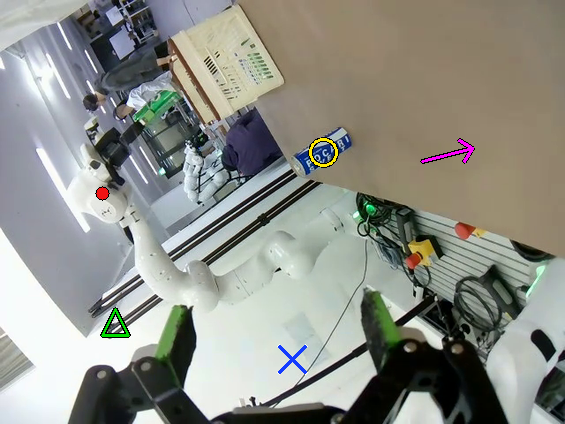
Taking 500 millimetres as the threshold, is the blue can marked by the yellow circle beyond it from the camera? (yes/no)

Yes

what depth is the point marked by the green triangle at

~1569 millimetres

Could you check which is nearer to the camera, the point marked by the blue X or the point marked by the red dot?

The point marked by the red dot

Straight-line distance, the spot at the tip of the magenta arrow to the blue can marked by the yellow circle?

~340 millimetres

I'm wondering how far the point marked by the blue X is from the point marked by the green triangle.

~1020 millimetres

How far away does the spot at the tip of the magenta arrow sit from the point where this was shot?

~371 millimetres

